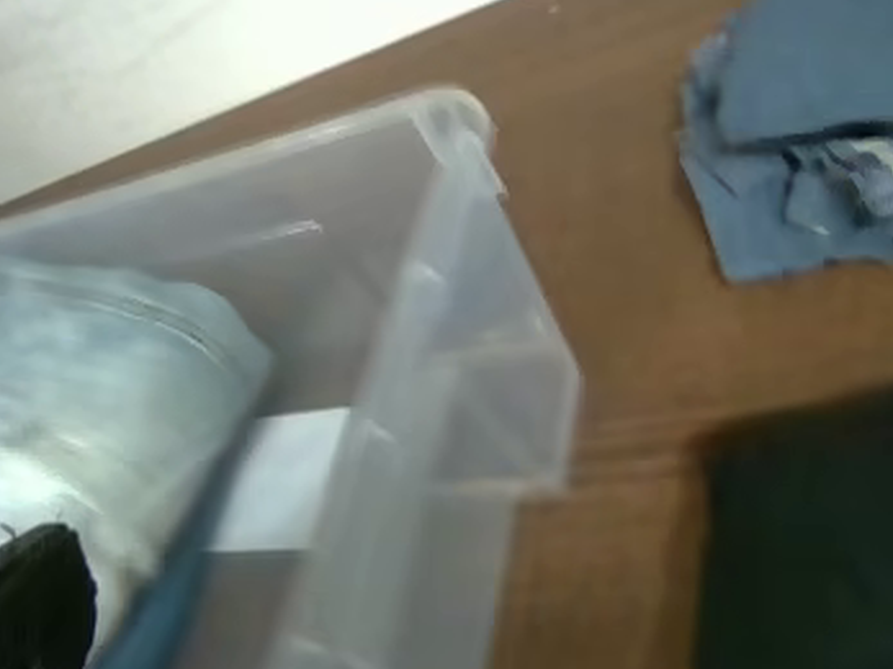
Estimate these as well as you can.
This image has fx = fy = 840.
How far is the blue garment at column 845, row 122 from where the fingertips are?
Estimated at 27.7 centimetres.
